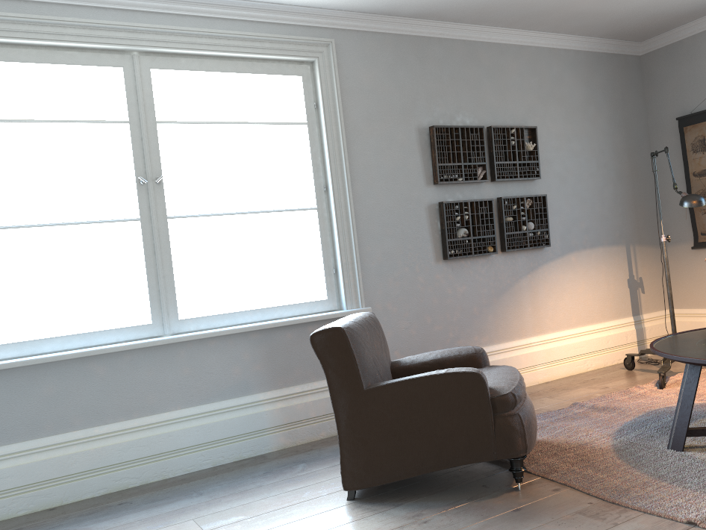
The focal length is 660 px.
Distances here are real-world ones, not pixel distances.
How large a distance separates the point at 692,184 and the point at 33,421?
5.23 metres

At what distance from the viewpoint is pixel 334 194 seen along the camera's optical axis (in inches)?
171

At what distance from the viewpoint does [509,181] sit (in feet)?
16.7

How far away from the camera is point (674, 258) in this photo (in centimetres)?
585

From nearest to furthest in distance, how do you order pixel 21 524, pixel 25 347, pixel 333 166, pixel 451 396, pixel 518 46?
pixel 451 396, pixel 21 524, pixel 25 347, pixel 333 166, pixel 518 46

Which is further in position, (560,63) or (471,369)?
(560,63)

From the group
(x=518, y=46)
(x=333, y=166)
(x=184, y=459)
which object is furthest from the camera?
(x=518, y=46)

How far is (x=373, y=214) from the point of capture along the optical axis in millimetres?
4485

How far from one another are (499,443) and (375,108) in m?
2.56

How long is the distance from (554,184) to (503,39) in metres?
1.20

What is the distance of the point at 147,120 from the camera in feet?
12.6

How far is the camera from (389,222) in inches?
179

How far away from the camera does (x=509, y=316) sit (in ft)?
16.5

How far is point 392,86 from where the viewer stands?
15.2 ft

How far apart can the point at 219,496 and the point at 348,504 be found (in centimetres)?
71

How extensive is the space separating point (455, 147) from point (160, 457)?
2850mm

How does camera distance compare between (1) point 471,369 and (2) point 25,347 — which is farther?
(2) point 25,347

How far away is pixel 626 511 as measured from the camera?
8.24 ft

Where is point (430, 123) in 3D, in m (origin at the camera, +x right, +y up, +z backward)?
(0.56, 1.02, -4.77)

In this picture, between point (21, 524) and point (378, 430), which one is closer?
point (378, 430)

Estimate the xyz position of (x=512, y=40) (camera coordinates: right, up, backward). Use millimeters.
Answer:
(1247, 1755, -5172)

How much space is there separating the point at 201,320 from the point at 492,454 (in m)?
1.90

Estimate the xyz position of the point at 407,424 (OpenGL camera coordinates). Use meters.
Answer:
(0.24, -0.70, -2.89)
